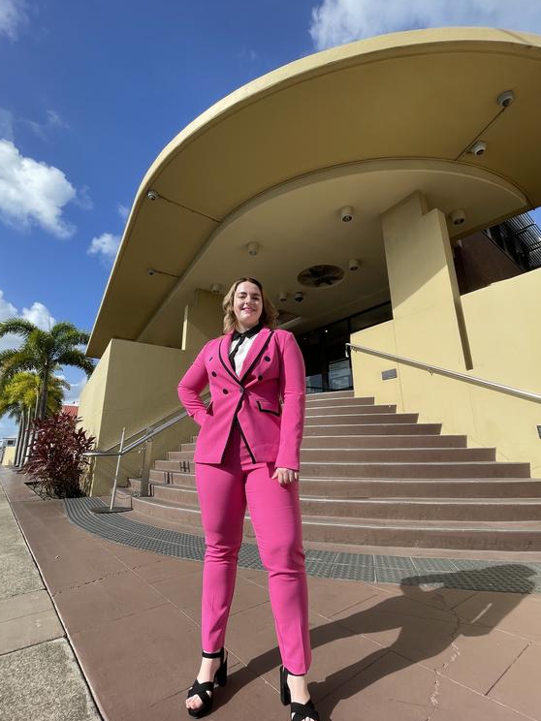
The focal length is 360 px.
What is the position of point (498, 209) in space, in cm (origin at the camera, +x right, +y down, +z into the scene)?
(425, -282, 672)

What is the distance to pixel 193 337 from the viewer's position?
8.83m

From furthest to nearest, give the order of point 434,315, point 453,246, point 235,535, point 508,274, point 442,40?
point 508,274, point 453,246, point 434,315, point 442,40, point 235,535

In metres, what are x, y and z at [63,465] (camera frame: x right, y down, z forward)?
(-4.07, 2.06, 6.89)

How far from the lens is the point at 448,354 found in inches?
205

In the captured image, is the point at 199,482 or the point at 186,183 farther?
the point at 186,183

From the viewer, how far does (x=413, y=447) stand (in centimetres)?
468

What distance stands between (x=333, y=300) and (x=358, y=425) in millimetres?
5855

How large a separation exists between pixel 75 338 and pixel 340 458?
15.0 meters

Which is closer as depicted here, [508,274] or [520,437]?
[520,437]

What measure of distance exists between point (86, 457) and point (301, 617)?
23.6 ft

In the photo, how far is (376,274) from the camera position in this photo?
8.88 metres

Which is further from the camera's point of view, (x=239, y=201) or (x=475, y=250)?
(x=475, y=250)

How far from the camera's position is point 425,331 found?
5605mm

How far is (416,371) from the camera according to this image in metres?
5.53

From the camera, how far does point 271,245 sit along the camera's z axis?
7.62 metres

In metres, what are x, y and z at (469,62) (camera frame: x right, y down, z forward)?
(2.41, -3.62, 4.34)

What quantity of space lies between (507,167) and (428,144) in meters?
1.64

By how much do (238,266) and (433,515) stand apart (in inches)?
257

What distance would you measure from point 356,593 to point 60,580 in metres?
2.07

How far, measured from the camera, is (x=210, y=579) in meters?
1.39

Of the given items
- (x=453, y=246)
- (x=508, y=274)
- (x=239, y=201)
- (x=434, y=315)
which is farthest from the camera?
(x=508, y=274)

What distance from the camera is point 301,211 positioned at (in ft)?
21.9
